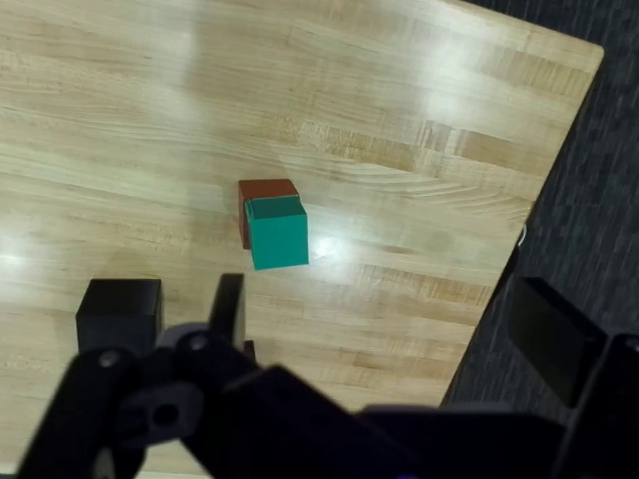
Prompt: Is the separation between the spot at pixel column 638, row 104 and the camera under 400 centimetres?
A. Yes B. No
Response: A. Yes

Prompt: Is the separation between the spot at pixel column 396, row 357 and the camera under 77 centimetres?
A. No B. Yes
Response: B. Yes

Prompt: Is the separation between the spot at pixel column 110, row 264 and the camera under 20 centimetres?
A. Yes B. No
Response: B. No

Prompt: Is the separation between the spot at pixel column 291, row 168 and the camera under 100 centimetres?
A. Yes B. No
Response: A. Yes

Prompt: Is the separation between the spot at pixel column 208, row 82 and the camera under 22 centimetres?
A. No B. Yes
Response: A. No

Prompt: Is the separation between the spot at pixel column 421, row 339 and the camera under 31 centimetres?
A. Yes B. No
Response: B. No

